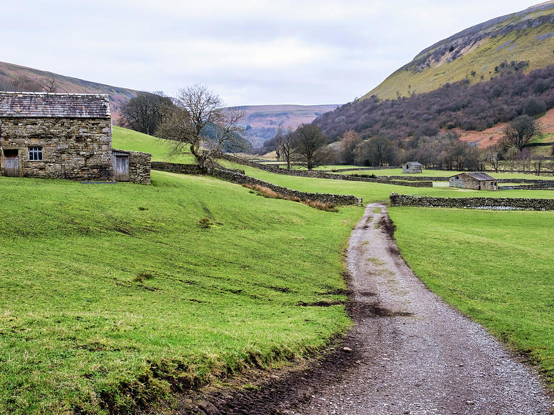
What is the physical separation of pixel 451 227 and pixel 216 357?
104 feet

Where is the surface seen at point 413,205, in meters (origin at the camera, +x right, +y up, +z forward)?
(16.82, 0.21, 49.77)

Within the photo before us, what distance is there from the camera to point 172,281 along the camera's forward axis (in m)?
14.9

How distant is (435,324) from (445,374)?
394cm

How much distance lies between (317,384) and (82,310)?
6304 mm

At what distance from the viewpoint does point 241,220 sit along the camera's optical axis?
2761 centimetres

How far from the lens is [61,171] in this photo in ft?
97.6

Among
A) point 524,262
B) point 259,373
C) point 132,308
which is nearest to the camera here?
point 259,373

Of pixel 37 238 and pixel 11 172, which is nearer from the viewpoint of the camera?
pixel 37 238

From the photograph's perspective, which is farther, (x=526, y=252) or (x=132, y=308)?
(x=526, y=252)

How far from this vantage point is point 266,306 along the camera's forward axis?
13964 millimetres

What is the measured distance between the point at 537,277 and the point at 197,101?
40649 millimetres

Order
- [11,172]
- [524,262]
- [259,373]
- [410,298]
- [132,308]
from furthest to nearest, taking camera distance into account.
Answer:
[11,172]
[524,262]
[410,298]
[132,308]
[259,373]

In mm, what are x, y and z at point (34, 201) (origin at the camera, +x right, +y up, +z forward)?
(-12628, 305, 20715)

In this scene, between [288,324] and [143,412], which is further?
[288,324]

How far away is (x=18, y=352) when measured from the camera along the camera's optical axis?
7.20 metres

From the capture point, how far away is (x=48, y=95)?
101ft

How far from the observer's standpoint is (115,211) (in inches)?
877

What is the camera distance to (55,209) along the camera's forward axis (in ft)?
65.9

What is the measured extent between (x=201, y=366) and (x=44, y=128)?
27944 mm

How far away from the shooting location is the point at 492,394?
852 centimetres

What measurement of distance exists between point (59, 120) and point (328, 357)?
92.1ft

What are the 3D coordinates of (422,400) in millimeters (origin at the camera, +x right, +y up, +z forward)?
(2944, -3931, 8214)
